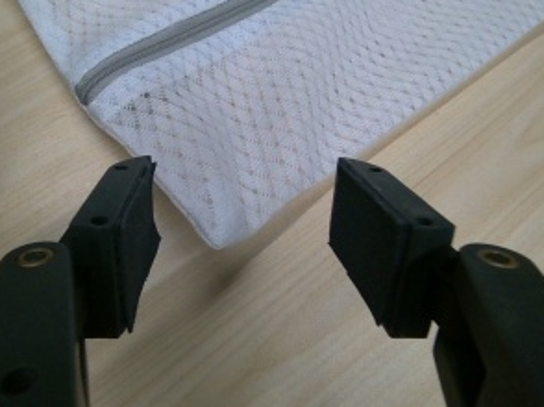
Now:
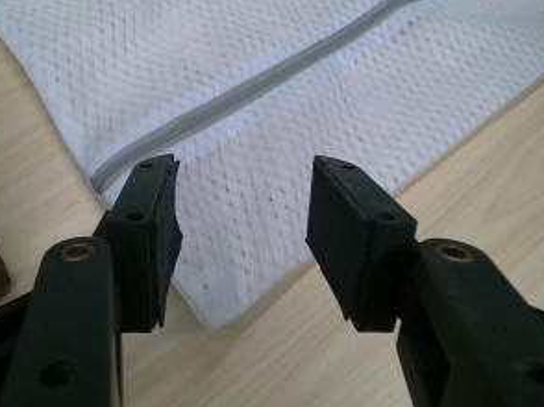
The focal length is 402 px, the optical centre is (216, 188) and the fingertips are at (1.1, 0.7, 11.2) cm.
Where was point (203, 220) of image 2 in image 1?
[206, 132]
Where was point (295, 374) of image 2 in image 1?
[309, 305]
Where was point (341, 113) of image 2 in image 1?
[361, 26]
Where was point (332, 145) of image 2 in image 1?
[350, 59]
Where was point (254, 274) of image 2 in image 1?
[264, 194]
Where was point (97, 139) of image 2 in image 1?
[82, 45]
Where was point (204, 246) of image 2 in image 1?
[207, 160]
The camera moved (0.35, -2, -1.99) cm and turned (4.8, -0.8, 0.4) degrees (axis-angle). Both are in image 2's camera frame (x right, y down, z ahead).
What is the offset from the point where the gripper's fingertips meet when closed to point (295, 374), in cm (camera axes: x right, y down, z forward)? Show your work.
Match in image 1: (309, 305)
Lens distortion: small
With the camera's turn undone = (309, 305) rotated by (-4.8, 0.8, -0.4) degrees = (319, 342)
Disparity in y = 342 - 374 = -32 px
Pixels from centre = 342 - 188 = 154 px
Depth = (focal length × move down - pixels from centre × move ahead) / disparity = (402 × (-2) - 154 × (-1.99)) / (-32) = (-804 - (-306.46)) / (-32) = -497.54 / (-32) = 15.5 cm
Right of the camera = (x - centre x) × depth / focal length = (295 - 216) × 15.5 / 402 = 3.0 cm
Down from the camera = (y - centre y) × depth / focal length = (374 - 188) × 15.5 / 402 = 7.2 cm
From the fingertips = (right, down, depth) - fingertips = (3.0, 7.2, 15.5) - (1.1, 0.7, 11.2) = (1.9, 6.5, 4.3) cm
Would the fingertips close on that exact spot? no
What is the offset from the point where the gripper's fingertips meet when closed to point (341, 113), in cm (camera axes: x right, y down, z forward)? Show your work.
Match in image 1: (361, 26)
Lens distortion: small
With the camera's turn undone = (361, 26) rotated by (-4.8, 0.8, -0.4) degrees = (362, 62)
Disparity in y = 62 - 113 = -51 px
Pixels from centre = 62 - 188 = -126 px
Depth = (focal length × move down - pixels from centre × move ahead) / disparity = (402 × (-2) - (-126) × (-1.99)) / (-51) = (-804 - 250.74) / (-51) = -1054.74 / (-51) = 20.7 cm
Right of the camera = (x - centre x) × depth / focal length = (341 - 216) × 20.7 / 402 = 6.4 cm
Down from the camera = (y - centre y) × depth / focal length = (113 - 188) × 20.7 / 402 = -3.9 cm
From the fingertips = (right, down, depth) - fingertips = (6.4, -3.9, 20.7) - (1.1, 0.7, 11.2) = (5.3, -4.6, 9.5) cm
Would the fingertips close on that exact spot? no
